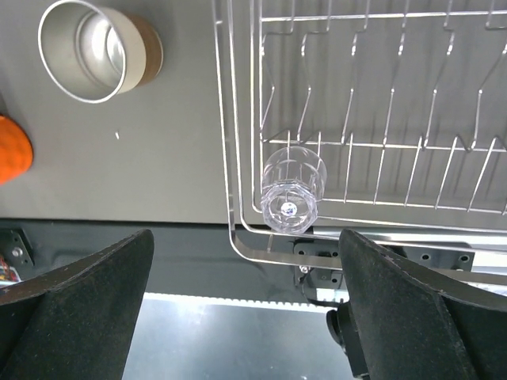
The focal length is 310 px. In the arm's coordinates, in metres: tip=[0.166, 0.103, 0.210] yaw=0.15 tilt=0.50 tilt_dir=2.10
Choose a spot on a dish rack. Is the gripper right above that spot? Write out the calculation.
Dish rack: at (391, 87)
Going straight down, the gripper lands at: (285, 138)
Error right in the picture ≈ 0.098 m
Error up in the picture ≈ 0.056 m
Picture right, in the arm's axes = (cos(yaw), sin(yaw)) = (cos(0.15), sin(0.15)) = (0.989, 0.149)
Picture up, in the arm's axes = (-sin(yaw), cos(yaw)) = (-0.149, 0.989)
Move = error right · picture right + error up · picture up = 0.098 · (0.989, 0.149) + 0.056 · (-0.149, 0.989) = (0.089, 0.070) m
New position = tip + move = (0.166, 0.103) + (0.089, 0.070) = (0.255, 0.173) m
Distance to move = √(0.089² + 0.070²) = 0.113 m
Lined up (within 0.02 m)? 0.113 ≥ 0.02, so no
